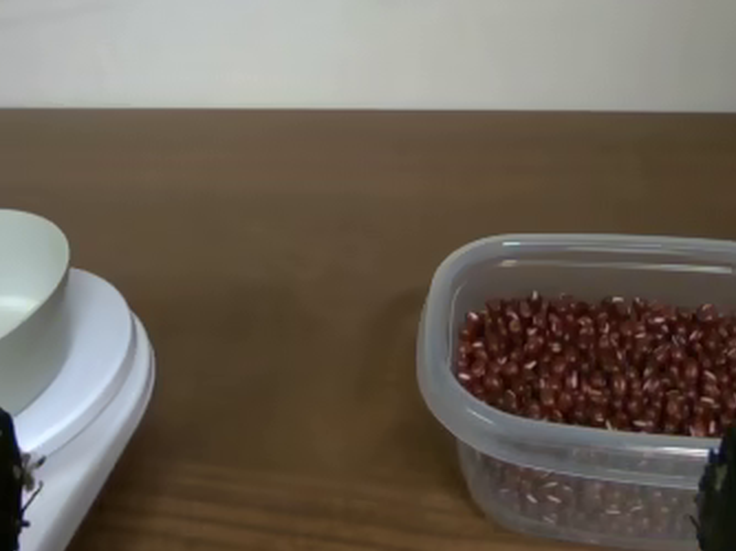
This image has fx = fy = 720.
Question: How far ahead of the fingertips, in the direction they point, is the white digital scale seen at (78, 424), in centimeters? A rough figure will do. Tell me briefly.
Answer: Close to 15 cm.

Question: Tell me whether the white digital scale seen at (78, 424) is left or right of the end effector. Tell me briefly.
Answer: The white digital scale seen at (78, 424)? left.

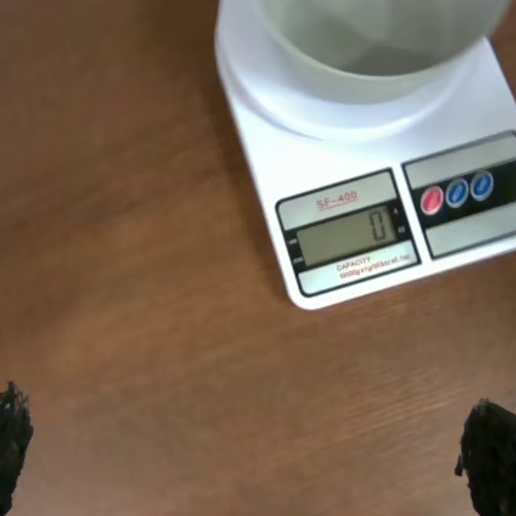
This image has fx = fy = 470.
Question: How far ahead of the fingertips, in the direction they point, is the grey display seen at (334, 238), in centimeters? A rough figure will do. Tell me briefly.
Answer: Close to 16 cm.

Question: Tell me whether the blue MODE button seen at (480, 185) is left or right of the end effector. Tell me briefly.
Answer: The blue MODE button seen at (480, 185)? right.

